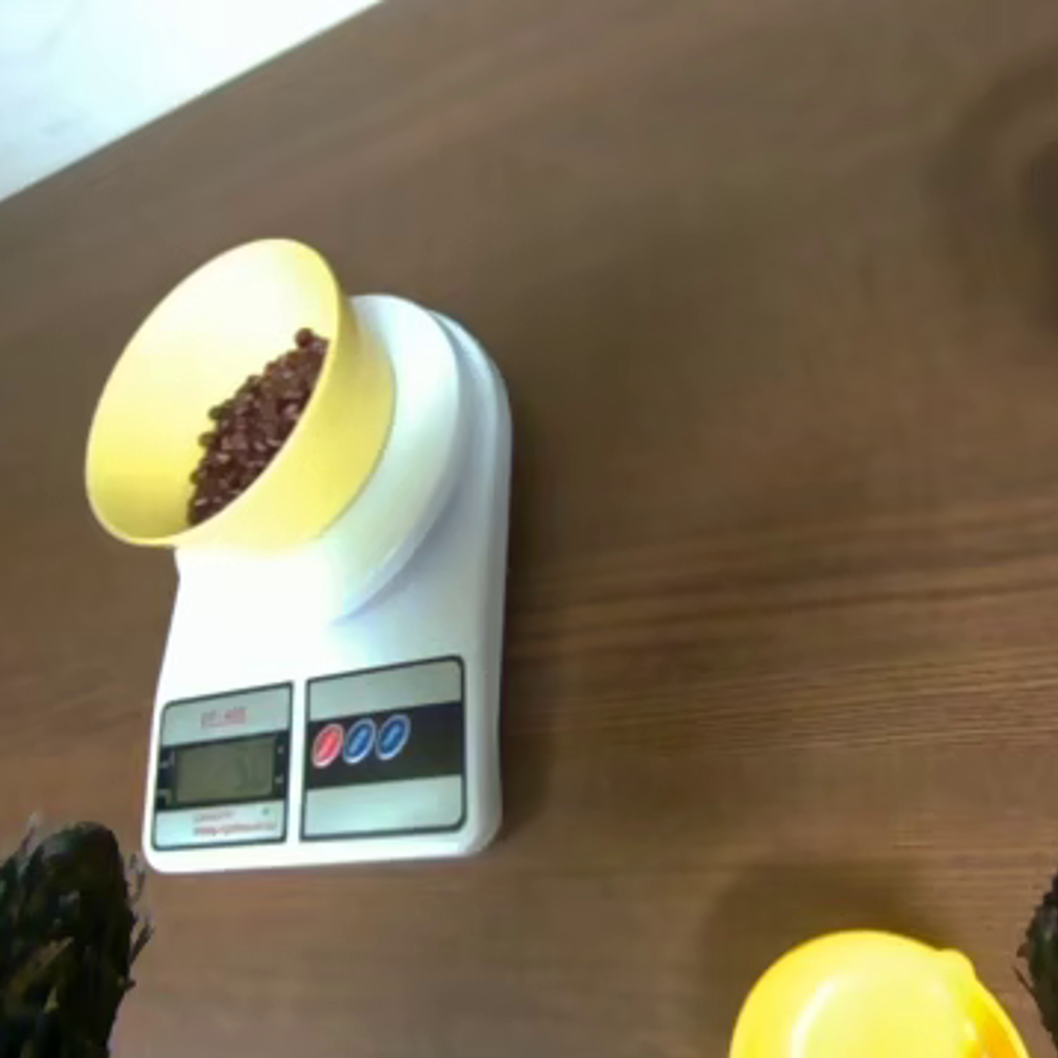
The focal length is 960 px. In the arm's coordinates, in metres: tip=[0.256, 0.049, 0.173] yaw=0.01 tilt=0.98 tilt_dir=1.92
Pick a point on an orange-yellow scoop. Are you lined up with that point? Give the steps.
Orange-yellow scoop: at (870, 1000)
Going straight down, the gripper lands at: (892, 961)
Gap right in the image ≈ -0.007 m
Gap up in the image ≈ -0.008 m
Image right, in the arm's axes = (cos(yaw), sin(yaw)) = (cos(0.01), sin(0.01)) = (1.000, 0.010)
Image up, in the arm's axes = (-sin(yaw), cos(yaw)) = (-0.010, 1.000)
Move = gap right · image right + gap up · image up = -0.007 · (1.000, 0.010) + (-0.008) · (-0.010, 1.000) = (-0.007, -0.008) m
Target = tip + move = (0.256, 0.049) + (-0.007, -0.008) = (0.249, 0.041) m
Length of the move = √((-0.007)² + (-0.008)²) = 0.011 m
Lined up (within 0.02 m)? 0.011 < 0.02, so yes
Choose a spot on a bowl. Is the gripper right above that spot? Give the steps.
Bowl: at (258, 294)
Going straight down, the gripper lands at: (892, 961)
Gap right in the image ≈ -0.200 m
Gap up in the image ≈ 0.234 m
Image right, in the arm's axes = (cos(yaw), sin(yaw)) = (cos(0.01), sin(0.01)) = (1.000, 0.010)
Image up, in the arm's axes = (-sin(yaw), cos(yaw)) = (-0.010, 1.000)
Move = gap right · image right + gap up · image up = -0.200 · (1.000, 0.010) + 0.234 · (-0.010, 1.000) = (-0.202, 0.232) m
Target = tip + move = (0.256, 0.049) + (-0.202, 0.232) = (0.054, 0.281) m
Length of the move = √((-0.202)² + 0.232²) = 0.308 m
Lined up (within 0.02 m)? 0.308 ≥ 0.02, so no
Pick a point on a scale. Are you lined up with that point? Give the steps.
Scale: at (323, 728)
Going straight down, the gripper lands at: (892, 961)
Gap right in the image ≈ -0.186 m
Gap up in the image ≈ 0.077 m
Image right, in the arm's axes = (cos(yaw), sin(yaw)) = (cos(0.01), sin(0.01)) = (1.000, 0.010)
Image up, in the arm's axes = (-sin(yaw), cos(yaw)) = (-0.010, 1.000)
Move = gap right · image right + gap up · image up = -0.186 · (1.000, 0.010) + 0.077 · (-0.010, 1.000) = (-0.187, 0.075) m
Target = tip + move = (0.256, 0.049) + (-0.187, 0.075) = (0.069, 0.124) m
Length of the move = √((-0.187)² + 0.075²) = 0.201 m
Lined up (within 0.02 m)? 0.201 ≥ 0.02, so no
